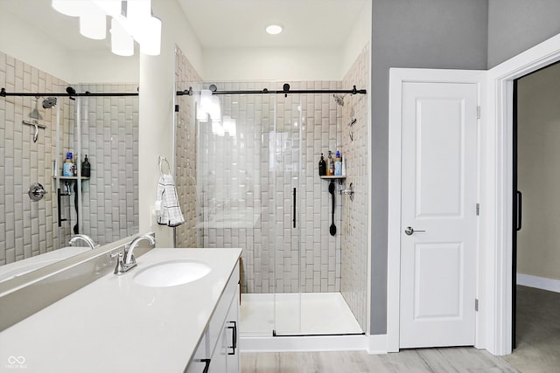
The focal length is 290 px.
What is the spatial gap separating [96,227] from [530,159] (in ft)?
14.7

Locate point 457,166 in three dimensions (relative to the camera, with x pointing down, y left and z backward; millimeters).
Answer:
(-156, -1374, -2262)

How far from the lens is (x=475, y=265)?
2.28 meters

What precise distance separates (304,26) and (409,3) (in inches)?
37.9

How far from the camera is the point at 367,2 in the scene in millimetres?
2346

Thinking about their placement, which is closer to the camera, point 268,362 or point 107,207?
point 107,207

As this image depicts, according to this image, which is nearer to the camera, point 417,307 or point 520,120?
point 417,307

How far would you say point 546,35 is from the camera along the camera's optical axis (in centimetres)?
179

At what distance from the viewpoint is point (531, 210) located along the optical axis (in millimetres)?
3547

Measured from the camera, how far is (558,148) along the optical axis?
11.0ft

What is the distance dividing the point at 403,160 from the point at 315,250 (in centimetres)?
140

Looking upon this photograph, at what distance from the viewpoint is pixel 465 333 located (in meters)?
2.28

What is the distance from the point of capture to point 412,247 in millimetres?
2250

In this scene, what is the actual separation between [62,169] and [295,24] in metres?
2.43

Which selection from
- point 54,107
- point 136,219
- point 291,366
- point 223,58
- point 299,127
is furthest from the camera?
point 223,58

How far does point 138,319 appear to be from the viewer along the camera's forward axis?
0.90 metres

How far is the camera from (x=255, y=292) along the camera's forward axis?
2811 mm

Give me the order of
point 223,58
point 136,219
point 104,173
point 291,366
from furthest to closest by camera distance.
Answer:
1. point 223,58
2. point 291,366
3. point 136,219
4. point 104,173

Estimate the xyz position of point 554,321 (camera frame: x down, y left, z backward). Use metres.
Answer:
(1.24, -2.53, -2.69)

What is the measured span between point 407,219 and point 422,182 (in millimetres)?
313

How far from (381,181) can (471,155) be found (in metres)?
0.73

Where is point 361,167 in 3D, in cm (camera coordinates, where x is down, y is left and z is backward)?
(-16, -68, -244)

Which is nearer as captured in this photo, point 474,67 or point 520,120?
point 474,67
